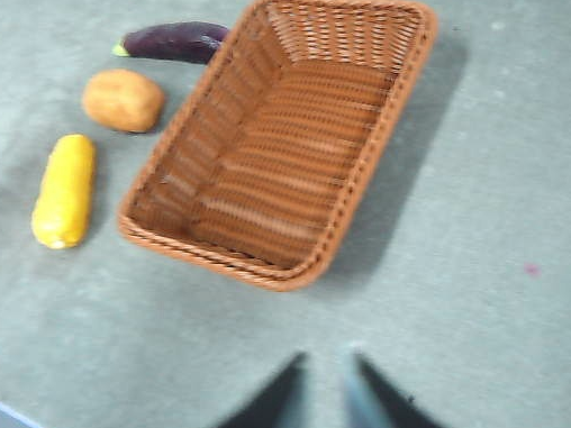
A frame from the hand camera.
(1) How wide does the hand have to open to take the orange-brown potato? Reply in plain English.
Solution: roughly 7.9 cm
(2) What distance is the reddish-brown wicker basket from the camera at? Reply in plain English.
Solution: 47.7 cm, roughly.
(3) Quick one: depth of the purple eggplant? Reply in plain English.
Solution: 54.8 cm from the camera.
